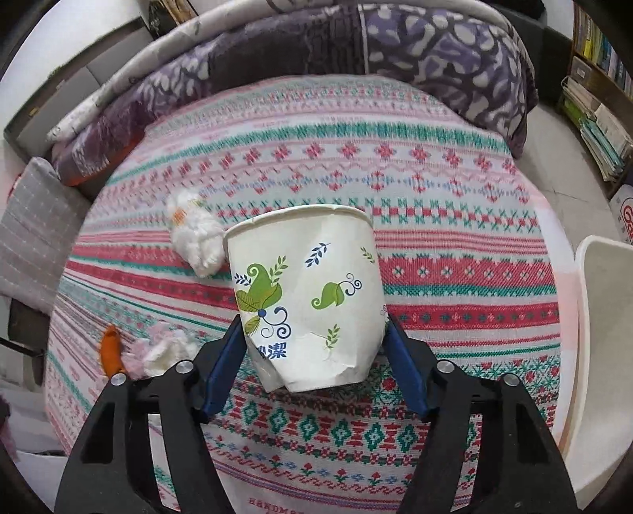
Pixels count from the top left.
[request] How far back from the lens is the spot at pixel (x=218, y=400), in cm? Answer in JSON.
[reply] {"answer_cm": 7.1}
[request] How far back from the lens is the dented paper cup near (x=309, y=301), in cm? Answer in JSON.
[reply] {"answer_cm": 9.7}
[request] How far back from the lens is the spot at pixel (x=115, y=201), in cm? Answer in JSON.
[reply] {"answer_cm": 25.5}
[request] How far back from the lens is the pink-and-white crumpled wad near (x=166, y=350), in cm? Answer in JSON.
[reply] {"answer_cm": 10.6}
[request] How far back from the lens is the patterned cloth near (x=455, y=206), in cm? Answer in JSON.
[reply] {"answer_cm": 14.4}
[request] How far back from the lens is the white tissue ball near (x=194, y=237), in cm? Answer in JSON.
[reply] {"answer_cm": 14.8}
